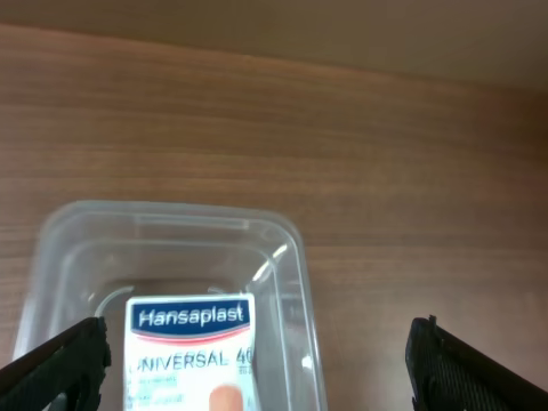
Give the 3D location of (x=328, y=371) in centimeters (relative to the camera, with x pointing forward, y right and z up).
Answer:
(27.6, 4.0, -12.4)

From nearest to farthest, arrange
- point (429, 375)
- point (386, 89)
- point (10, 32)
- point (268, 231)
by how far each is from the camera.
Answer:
point (429, 375) < point (268, 231) < point (10, 32) < point (386, 89)

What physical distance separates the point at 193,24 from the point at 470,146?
1.139 feet

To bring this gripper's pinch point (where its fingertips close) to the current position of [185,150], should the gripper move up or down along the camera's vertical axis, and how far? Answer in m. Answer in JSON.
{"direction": "up", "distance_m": 0.083}

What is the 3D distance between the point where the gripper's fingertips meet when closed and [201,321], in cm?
12.2

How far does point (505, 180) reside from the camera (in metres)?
0.44

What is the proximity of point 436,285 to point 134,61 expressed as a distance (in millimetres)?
359

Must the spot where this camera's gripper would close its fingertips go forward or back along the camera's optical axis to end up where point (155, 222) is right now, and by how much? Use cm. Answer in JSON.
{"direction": "forward", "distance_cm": 9.4}

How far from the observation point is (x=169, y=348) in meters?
0.20

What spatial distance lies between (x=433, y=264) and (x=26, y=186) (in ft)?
1.16

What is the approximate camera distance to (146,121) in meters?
0.33

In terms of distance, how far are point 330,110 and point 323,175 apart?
0.293 feet

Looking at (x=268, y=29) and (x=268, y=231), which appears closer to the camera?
(x=268, y=231)

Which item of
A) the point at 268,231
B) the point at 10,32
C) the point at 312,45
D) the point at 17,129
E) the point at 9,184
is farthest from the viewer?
the point at 312,45

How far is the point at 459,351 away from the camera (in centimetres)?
7.5

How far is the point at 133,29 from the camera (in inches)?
14.23

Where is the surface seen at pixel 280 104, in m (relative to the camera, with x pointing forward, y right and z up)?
(0.390, 0.006, 0.106)

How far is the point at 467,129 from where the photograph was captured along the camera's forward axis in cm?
46.7

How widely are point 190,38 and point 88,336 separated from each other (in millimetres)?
365

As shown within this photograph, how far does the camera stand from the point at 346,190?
14.30 inches

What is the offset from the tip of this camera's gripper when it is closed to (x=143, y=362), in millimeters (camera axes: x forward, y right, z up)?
(92, -63, -47)

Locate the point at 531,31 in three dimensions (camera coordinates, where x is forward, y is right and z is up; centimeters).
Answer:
(44.3, 30.2, 20.5)

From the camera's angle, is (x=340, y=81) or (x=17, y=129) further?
(x=340, y=81)

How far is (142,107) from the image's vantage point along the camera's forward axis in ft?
1.10

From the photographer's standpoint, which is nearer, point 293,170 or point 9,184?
point 9,184

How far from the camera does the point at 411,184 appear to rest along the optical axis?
393 mm

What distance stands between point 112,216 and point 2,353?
0.426 ft
